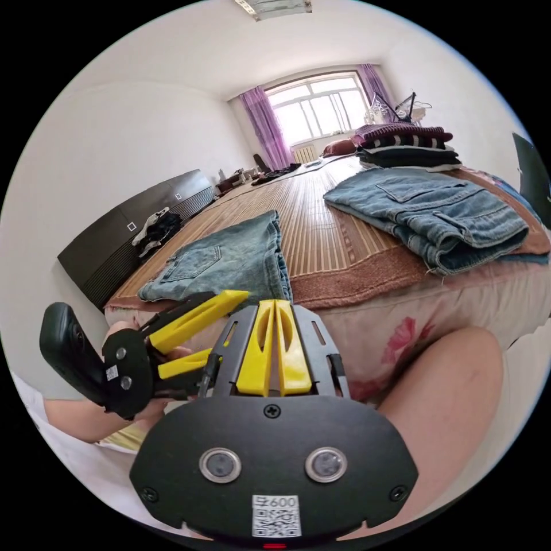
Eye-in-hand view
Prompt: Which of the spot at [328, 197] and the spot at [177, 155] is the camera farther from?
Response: the spot at [177, 155]

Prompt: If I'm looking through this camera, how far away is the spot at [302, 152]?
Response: 3.88 m

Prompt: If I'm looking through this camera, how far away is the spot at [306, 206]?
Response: 0.56 m

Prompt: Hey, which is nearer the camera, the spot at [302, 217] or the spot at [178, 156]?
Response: the spot at [302, 217]

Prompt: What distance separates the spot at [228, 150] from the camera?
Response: 3.03 m

